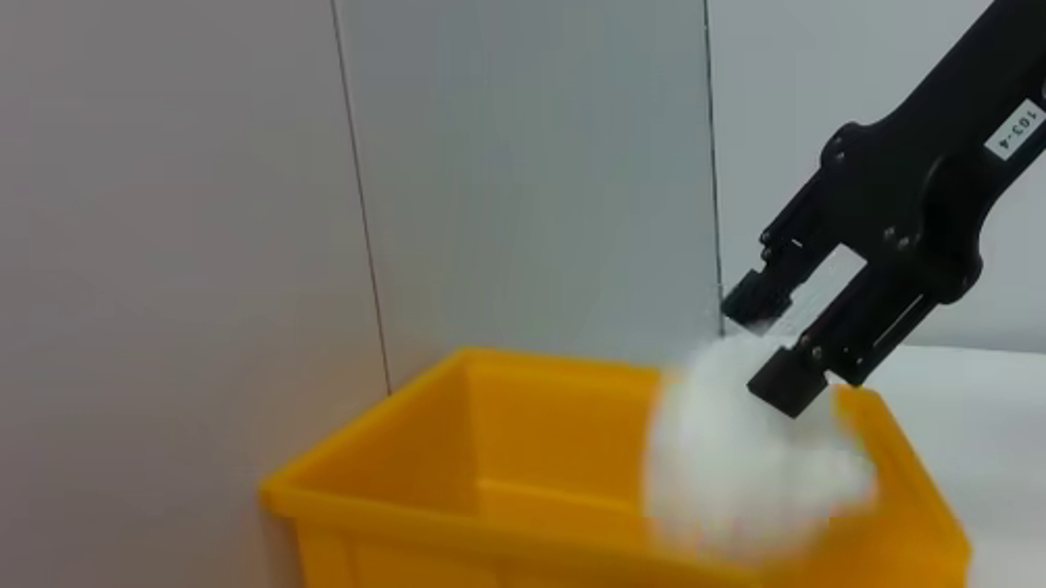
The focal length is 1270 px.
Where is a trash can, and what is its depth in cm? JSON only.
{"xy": [503, 503], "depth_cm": 55.6}
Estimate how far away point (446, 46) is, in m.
0.542
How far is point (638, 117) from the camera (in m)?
0.739
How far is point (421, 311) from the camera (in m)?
0.535
